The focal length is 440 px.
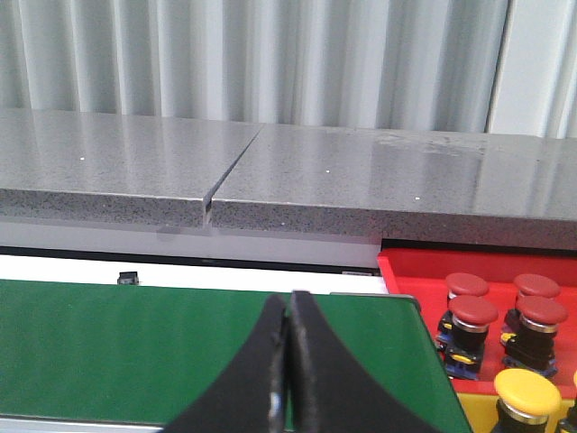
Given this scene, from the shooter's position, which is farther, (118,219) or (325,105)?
(325,105)

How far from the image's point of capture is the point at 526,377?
0.29 m

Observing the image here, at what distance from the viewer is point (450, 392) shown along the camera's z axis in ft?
0.94

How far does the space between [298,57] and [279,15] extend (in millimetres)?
104

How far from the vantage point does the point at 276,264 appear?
1.913 feet

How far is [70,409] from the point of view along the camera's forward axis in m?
0.26

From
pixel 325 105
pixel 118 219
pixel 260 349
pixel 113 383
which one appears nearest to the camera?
pixel 260 349

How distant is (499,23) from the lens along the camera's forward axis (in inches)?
39.81

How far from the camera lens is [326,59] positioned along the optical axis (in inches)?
42.30

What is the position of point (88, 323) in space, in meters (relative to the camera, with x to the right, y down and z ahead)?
(-0.150, 0.089, 0.341)

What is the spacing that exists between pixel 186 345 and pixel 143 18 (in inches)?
39.51

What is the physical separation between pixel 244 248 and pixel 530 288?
325 millimetres

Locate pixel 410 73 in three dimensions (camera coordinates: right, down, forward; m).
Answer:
(0.303, -0.321, 1.082)

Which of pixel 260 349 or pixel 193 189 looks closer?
pixel 260 349

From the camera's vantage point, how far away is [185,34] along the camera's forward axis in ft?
3.61

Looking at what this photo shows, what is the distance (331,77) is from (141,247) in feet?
2.31

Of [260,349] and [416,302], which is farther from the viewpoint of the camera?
[416,302]

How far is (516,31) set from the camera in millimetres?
1001

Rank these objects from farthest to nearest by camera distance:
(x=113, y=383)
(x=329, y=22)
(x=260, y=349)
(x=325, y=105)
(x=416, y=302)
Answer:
(x=325, y=105) > (x=329, y=22) > (x=416, y=302) > (x=113, y=383) > (x=260, y=349)

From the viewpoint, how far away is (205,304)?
369 mm

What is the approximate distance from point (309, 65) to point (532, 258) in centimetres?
70.6

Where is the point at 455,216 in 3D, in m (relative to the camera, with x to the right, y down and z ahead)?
(0.201, 0.012, 0.528)

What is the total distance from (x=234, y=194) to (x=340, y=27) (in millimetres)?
675
